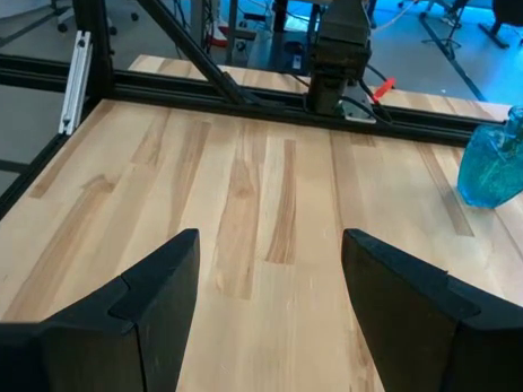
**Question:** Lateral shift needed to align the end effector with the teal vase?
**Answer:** 11.8 in right.

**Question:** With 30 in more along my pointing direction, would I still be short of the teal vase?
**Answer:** No.

